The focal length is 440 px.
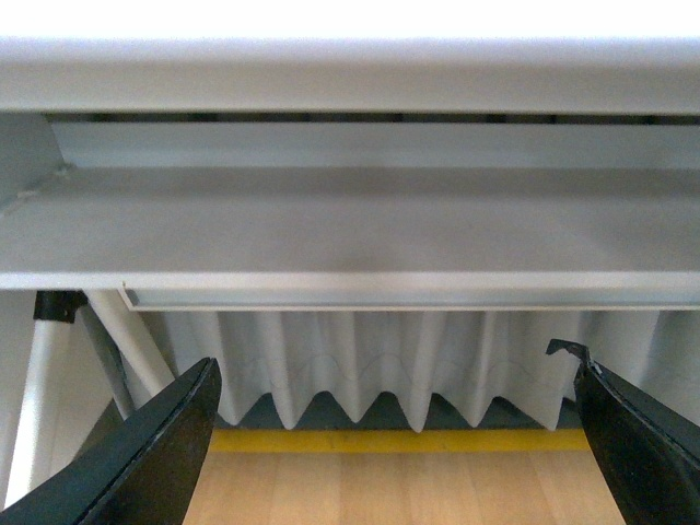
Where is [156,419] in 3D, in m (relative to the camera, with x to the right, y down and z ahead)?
(-0.034, 0.027, 0.076)

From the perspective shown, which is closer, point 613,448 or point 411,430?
point 613,448

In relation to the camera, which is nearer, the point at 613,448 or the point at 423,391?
the point at 613,448

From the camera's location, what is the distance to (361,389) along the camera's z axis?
2.780 feet

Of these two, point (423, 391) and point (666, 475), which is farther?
point (423, 391)

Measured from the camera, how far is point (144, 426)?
0.075 m

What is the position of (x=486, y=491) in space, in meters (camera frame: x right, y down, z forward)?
(0.236, 0.386, 0.750)

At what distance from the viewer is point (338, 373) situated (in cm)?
84.2

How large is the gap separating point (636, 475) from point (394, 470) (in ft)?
2.543

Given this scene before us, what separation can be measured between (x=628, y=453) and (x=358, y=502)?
2.485 ft

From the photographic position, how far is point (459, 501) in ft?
2.427

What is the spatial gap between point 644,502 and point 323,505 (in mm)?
763

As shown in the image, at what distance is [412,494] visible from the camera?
2.461 feet

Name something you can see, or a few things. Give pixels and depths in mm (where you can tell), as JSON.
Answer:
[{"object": "white pleated cloth skirt", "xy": [361, 366], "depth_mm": 833}, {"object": "light wooden plank floor", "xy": [405, 493], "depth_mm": 752}, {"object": "table", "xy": [350, 234]}]

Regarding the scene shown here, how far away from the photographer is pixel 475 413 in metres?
0.812

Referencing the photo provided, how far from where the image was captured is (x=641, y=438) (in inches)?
3.03

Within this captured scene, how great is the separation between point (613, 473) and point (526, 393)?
0.797 metres

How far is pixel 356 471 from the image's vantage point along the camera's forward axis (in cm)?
78.2
